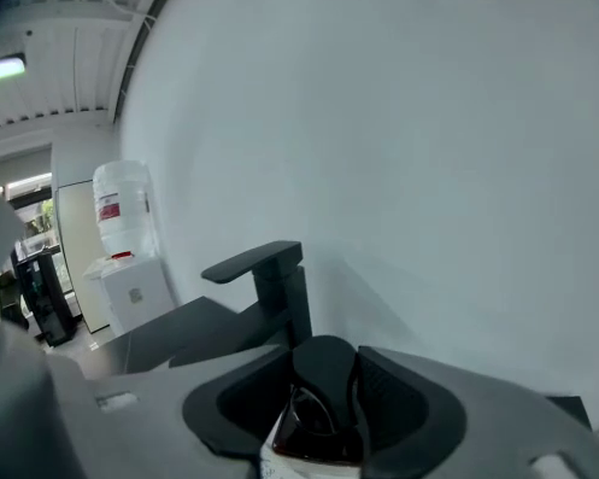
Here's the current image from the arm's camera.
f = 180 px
Q: dist pixel (420,204) to pixel (387,321), in centimetres?
A: Roughly 13.5 centimetres
Q: How far back is pixel (192,202) relative to pixel (420,204), as seen by the camera, in centimetres?
A: Roughly 28.6 centimetres
Q: If I'm looking through this camera, how far away is pixel (353,188), in centimetres?
A: Roughly 18.2 centimetres
Q: Check whether pixel (241,319) lies at a greater depth than pixel (275,173).
A: Nope
Q: Quick check: how far is pixel (379,329) from pixel (275,173), in centimetres?
A: Roughly 24.4 centimetres
Q: Quick one: depth of pixel (387,321), in centimetres?
A: Roughly 18.2 centimetres
Q: 30 centimetres: is pixel (379,329) farther than that from the camera?
A: Nope
